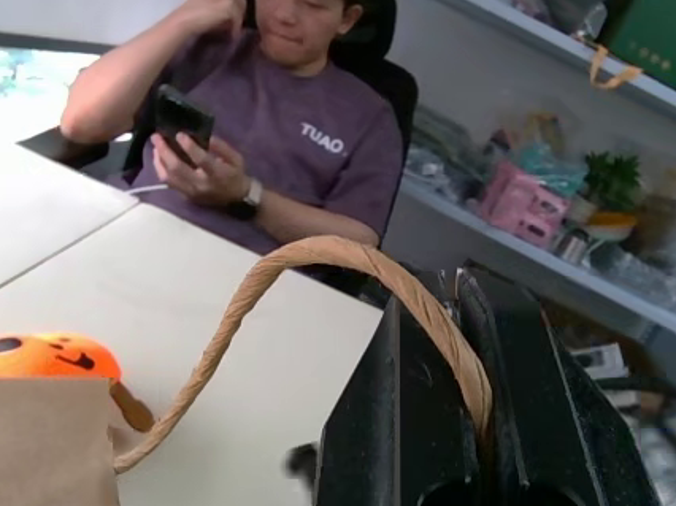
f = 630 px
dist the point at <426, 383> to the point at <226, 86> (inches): 41.6
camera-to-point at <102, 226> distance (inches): 23.3
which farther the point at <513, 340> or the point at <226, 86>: point at <226, 86>
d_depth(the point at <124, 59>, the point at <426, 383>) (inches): 36.5
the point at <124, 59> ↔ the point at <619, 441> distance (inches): 41.2
